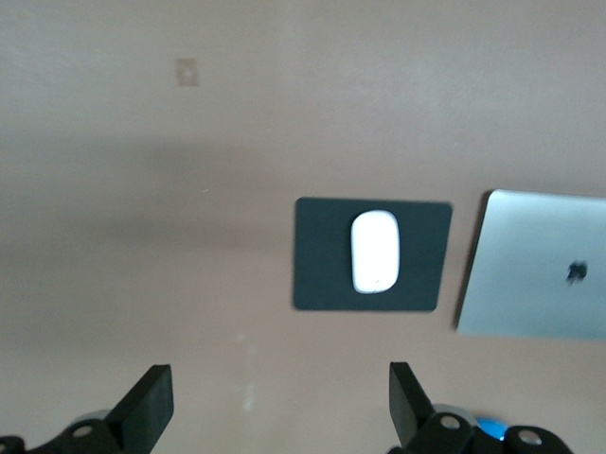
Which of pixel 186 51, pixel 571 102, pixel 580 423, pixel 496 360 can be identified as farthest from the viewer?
pixel 580 423

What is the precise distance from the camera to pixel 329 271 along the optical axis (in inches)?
19.68

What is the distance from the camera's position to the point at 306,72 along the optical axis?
420 mm

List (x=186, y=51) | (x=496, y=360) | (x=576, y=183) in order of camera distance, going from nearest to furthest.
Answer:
(x=186, y=51)
(x=576, y=183)
(x=496, y=360)

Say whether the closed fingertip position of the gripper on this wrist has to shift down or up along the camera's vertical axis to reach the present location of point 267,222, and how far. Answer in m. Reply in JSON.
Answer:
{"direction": "up", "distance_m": 0.073}

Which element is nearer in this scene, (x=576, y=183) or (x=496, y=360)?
(x=576, y=183)

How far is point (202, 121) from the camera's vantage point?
0.43 meters

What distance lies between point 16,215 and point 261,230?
0.30 metres

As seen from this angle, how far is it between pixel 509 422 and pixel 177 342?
545 millimetres

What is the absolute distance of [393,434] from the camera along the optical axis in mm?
593

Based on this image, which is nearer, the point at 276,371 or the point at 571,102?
the point at 571,102

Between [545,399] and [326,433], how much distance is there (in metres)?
0.36

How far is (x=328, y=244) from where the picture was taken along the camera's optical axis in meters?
0.49

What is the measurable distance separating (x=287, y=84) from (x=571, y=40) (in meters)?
0.34

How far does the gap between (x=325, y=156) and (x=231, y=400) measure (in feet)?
1.28

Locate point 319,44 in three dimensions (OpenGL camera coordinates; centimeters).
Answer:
(1.5, 21.0, -41.2)

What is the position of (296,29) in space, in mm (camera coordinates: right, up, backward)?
(-10, 224, -406)

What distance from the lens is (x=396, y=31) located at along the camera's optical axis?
1.351 feet

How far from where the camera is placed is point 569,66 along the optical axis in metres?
0.43

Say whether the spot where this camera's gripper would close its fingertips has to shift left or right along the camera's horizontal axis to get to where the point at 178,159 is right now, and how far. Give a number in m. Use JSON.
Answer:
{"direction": "left", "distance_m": 0.144}

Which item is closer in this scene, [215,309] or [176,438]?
[215,309]

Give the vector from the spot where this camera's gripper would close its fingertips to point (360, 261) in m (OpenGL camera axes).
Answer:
(0.081, 0.023, -0.312)

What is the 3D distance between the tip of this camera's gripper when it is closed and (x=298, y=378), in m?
0.42

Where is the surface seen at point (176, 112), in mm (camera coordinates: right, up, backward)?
(-151, 139, -426)

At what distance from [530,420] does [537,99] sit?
0.50 metres

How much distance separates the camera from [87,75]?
1.341 ft

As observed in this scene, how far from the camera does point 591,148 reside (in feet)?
1.52
